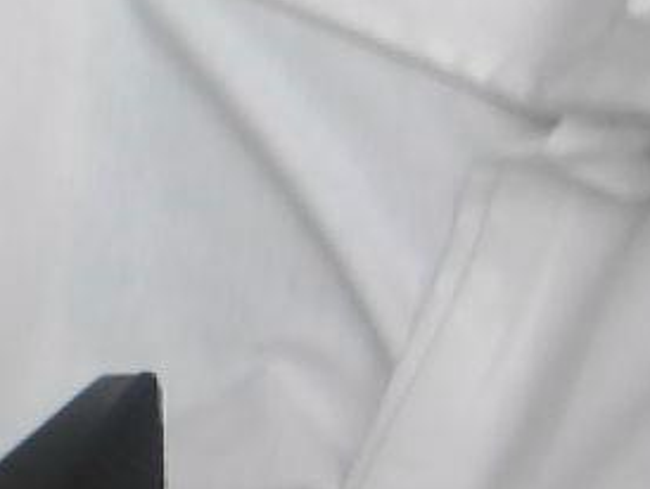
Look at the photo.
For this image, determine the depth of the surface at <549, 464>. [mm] 300 millimetres
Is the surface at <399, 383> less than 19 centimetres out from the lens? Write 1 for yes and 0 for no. 0
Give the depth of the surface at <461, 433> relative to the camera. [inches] 12.2 inches
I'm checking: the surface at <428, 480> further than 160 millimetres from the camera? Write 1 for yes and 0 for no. 1
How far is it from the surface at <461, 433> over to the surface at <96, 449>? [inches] 8.5 inches
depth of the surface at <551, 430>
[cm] 30.0 centimetres
